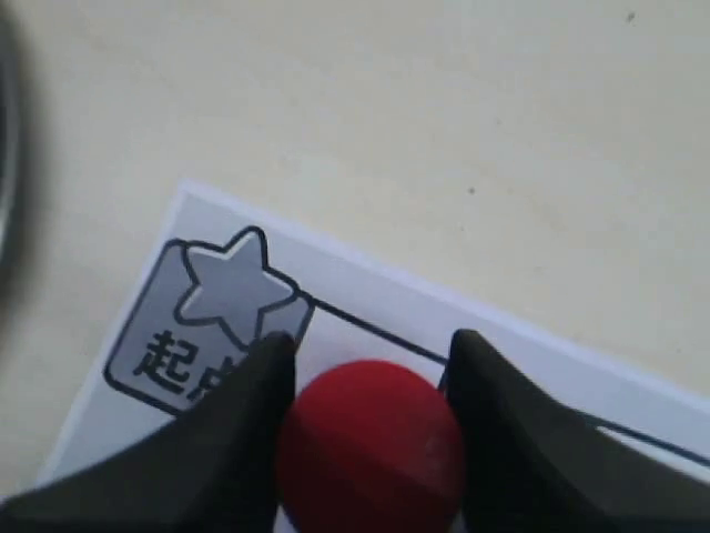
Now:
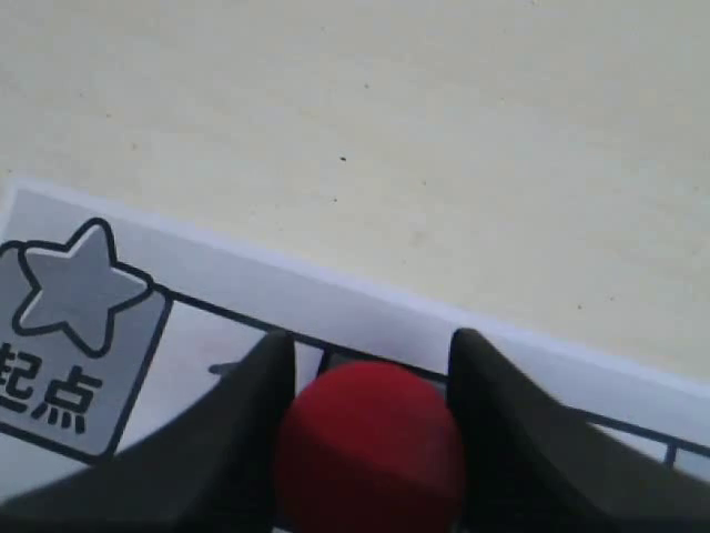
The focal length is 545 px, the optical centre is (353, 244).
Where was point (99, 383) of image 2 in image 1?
hidden
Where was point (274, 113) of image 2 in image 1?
[415, 147]
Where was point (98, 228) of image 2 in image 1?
[253, 235]
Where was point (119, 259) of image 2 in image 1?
[270, 264]
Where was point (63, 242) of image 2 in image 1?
[222, 245]
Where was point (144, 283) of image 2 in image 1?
[291, 289]
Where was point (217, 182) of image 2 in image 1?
[360, 205]
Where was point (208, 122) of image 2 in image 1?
[354, 150]
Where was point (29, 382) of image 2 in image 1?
[186, 367]
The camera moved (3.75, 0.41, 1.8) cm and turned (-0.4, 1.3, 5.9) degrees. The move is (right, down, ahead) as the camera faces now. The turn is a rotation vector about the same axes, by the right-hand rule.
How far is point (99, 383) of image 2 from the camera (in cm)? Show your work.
In image 1: hidden, so can't triangulate
Depth by eye ≈ 15.1 cm
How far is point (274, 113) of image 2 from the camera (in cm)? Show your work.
In image 1: (415, 147)
Lens distortion: small
With the camera's turn undone = (415, 147) rotated by (0.4, -1.3, -5.9) degrees = (392, 138)
Parallax in x = 392 - 274 = 118 px
Pixels from centre = 392 - 353 = 39 px
Depth = (focal length * move right - pixels from centre * move ahead) / parallax = (545 * 3.75 - 39 * 1.8) / 118 = (2043.75 - 70.2) / 118 = 1973.55 / 118 = 16.7 cm
